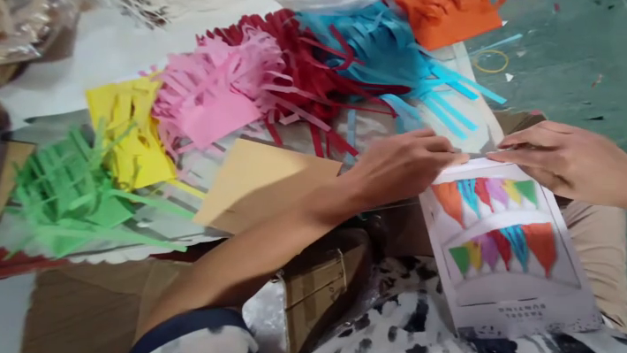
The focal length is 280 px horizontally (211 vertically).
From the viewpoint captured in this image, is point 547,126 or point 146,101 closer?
point 547,126

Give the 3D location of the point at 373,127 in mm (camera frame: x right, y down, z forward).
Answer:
(85, -92, 386)

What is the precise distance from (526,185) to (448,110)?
162 millimetres

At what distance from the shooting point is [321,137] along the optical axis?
403 mm

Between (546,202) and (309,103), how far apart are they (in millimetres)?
344

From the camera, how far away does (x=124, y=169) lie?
0.526m

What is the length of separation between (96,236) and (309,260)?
1.079 ft

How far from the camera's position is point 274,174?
16.69 inches

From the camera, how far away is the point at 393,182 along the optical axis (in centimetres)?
26.3

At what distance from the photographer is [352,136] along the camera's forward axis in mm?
388

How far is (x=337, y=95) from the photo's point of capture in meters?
0.388

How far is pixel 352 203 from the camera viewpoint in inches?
10.94

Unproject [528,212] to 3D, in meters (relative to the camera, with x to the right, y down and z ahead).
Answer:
(0.233, 0.054, 0.256)

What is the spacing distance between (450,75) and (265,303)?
904mm

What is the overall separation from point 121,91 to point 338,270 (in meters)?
0.616

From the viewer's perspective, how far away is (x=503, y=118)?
729 mm

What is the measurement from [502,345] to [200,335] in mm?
267

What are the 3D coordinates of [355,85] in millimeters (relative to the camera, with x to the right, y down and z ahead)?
(57, -167, 378)

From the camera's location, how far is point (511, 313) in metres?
0.256
